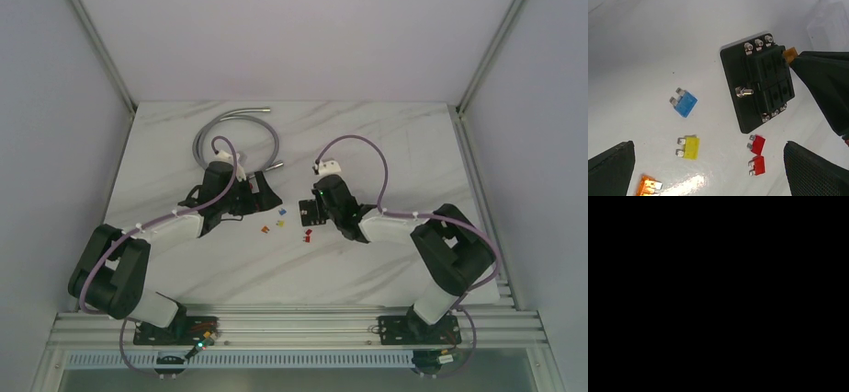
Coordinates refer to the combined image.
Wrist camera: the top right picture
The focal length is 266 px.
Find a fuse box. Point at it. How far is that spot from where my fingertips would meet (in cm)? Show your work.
Where the fingertips would meet: pixel (697, 144), depth ≈ 15.0 cm
Fuse box: pixel (759, 88), depth ≈ 25.4 cm
Ahead = object depth − fingertip depth = 25.4 − 15.0 = 10.4 cm
Right of the fingertips ≈ 5.5 cm
Down from the fingertips ≈ -4.1 cm
Distance = √(ahead² + right² + down²) = √(10.4² + 5.5² + (-4.1)²) = 12.5 cm
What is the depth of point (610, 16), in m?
0.184
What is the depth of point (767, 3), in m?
0.277
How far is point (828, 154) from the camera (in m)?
0.369
